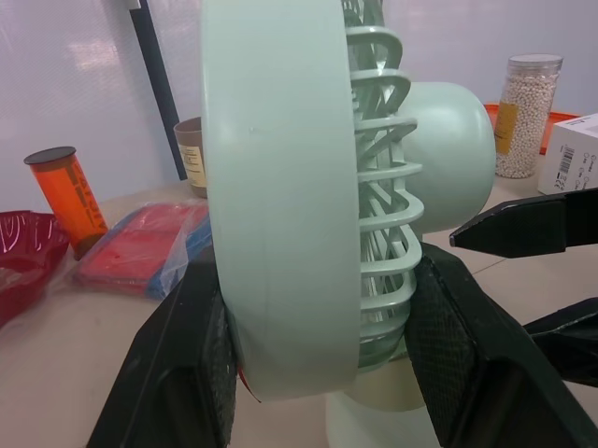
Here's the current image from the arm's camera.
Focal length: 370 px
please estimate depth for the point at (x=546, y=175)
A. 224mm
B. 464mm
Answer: B
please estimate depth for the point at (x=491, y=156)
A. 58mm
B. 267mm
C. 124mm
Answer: C
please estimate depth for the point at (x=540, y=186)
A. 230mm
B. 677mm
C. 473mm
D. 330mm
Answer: C
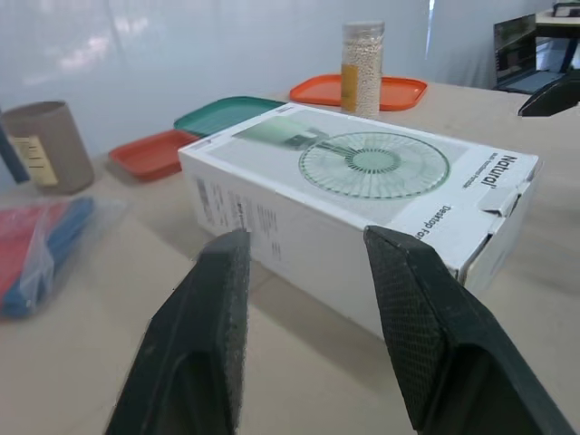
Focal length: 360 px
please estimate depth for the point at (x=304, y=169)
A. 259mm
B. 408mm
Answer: A
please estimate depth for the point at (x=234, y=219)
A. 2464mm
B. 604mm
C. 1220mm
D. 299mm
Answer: D
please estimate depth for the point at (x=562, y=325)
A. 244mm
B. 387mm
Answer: A
